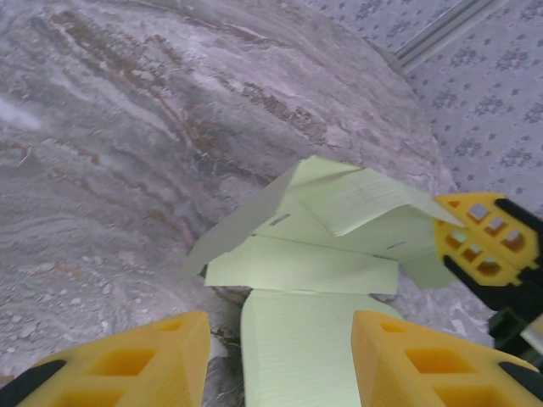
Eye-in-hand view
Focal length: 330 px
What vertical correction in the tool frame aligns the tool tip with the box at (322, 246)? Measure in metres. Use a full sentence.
The gripper's vertical error to the box at (322, 246), expressed in its own frame, is 0.096 m down.
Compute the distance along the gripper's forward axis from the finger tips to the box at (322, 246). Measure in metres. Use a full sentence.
Along the gripper's pointing direction, the box at (322, 246) lies ahead of the fingertips by 0.192 m.
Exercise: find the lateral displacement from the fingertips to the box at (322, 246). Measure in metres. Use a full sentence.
The side offset from the fingertips to the box at (322, 246) works out to 0.040 m right.
